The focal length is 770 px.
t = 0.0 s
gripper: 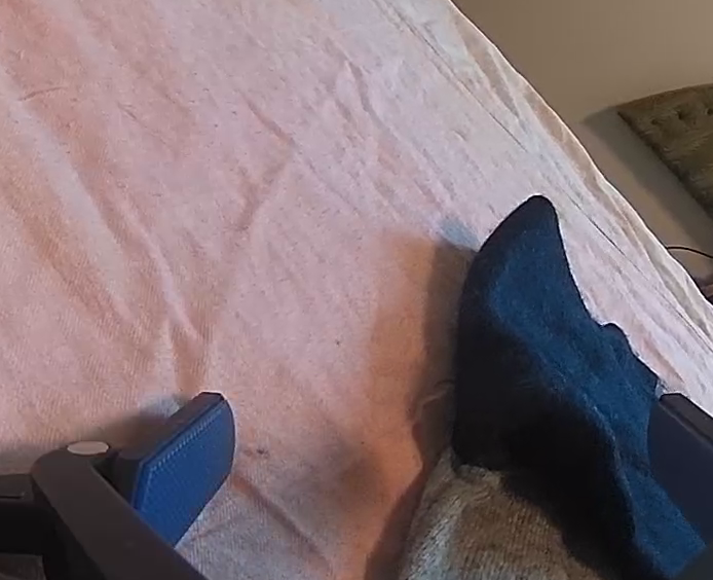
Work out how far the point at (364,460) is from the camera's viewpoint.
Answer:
18.3 centimetres.
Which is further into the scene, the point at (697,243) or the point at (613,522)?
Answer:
The point at (697,243).
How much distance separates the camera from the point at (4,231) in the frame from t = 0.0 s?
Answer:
14.5 centimetres.
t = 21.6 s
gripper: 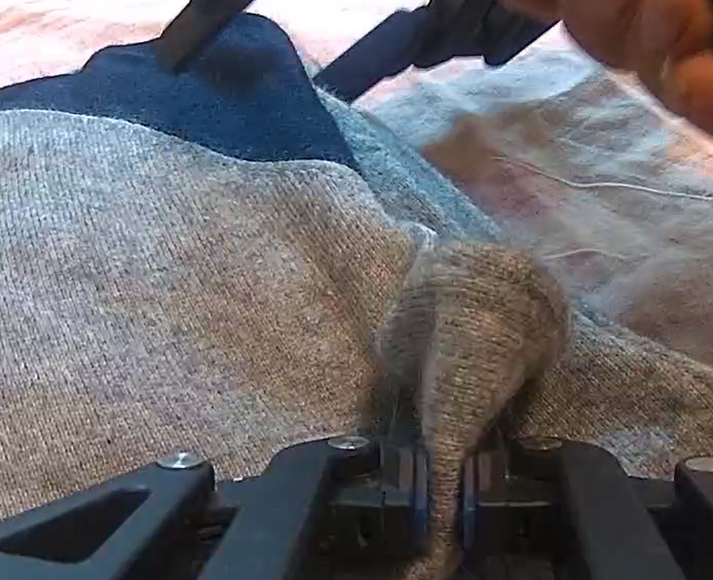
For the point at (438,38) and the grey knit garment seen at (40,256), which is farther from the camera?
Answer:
The point at (438,38).
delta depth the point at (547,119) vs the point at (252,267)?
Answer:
9.1 centimetres.
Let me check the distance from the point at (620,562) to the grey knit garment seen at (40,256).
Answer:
12.9 centimetres.
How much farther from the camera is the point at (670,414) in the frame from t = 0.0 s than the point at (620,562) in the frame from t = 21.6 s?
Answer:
5.8 centimetres.
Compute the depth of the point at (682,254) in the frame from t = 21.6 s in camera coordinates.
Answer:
19.1 centimetres.
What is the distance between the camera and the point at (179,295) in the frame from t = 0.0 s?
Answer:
17.3 centimetres.
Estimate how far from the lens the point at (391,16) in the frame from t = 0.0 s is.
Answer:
46.4 centimetres.
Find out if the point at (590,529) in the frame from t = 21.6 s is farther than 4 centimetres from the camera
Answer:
Yes.
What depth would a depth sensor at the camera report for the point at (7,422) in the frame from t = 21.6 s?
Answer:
13.4 centimetres.
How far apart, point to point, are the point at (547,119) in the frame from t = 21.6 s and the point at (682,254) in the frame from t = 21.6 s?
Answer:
7.7 centimetres.
